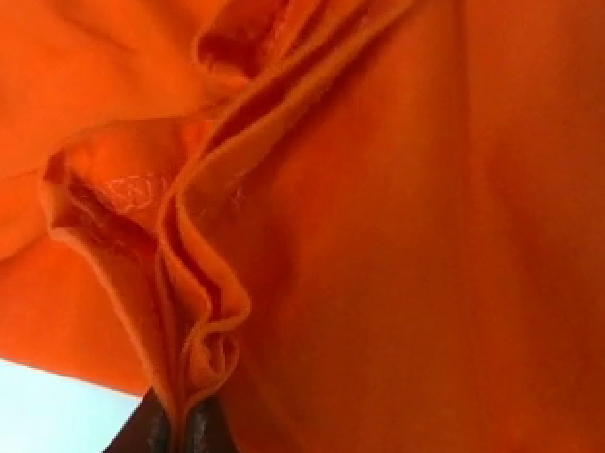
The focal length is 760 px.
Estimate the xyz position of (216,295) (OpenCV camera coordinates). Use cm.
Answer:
(-1.8, 1.5, 16.1)

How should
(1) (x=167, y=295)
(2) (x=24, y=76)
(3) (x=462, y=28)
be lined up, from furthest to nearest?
1. (2) (x=24, y=76)
2. (3) (x=462, y=28)
3. (1) (x=167, y=295)

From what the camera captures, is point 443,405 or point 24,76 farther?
point 24,76

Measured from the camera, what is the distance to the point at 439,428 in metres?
0.17

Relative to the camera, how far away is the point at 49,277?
25.1 cm

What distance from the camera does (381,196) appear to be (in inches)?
7.18

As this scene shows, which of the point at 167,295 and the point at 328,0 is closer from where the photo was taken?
the point at 167,295

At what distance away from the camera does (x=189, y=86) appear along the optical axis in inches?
8.38

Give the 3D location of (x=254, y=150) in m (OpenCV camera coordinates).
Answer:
(-0.012, -0.018, 0.185)

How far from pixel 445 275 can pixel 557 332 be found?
28 mm

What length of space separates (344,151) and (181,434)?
9.2 centimetres

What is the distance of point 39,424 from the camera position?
260 millimetres

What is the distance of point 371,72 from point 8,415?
180mm

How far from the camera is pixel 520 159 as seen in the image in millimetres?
181

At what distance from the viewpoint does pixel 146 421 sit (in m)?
0.12

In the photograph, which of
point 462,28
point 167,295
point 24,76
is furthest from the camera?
point 24,76

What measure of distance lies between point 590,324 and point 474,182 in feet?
0.13

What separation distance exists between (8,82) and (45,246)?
54 millimetres

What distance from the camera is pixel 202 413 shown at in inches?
4.95

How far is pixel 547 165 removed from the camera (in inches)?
7.06

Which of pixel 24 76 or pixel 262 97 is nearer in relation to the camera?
pixel 262 97

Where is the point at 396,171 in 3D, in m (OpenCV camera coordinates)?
(0.021, -0.012, 0.182)

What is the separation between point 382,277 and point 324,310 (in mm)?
16
